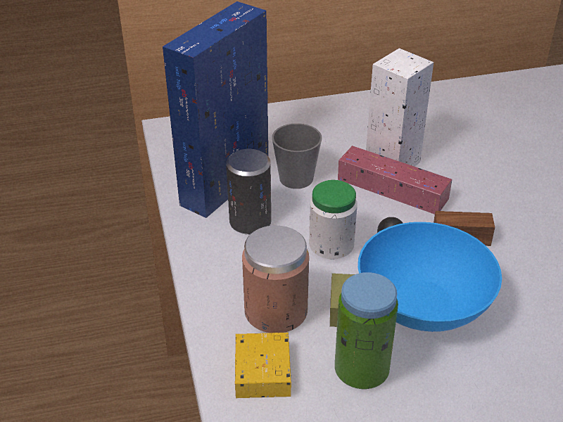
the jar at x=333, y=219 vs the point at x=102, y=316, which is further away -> The point at x=102, y=316.
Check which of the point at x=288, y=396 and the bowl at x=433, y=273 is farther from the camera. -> The bowl at x=433, y=273.
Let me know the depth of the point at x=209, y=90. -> 1155 mm.
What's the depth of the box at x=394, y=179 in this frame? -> 1289 mm.
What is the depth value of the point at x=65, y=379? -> 2017 mm.
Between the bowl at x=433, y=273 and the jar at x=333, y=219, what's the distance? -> 169 mm.
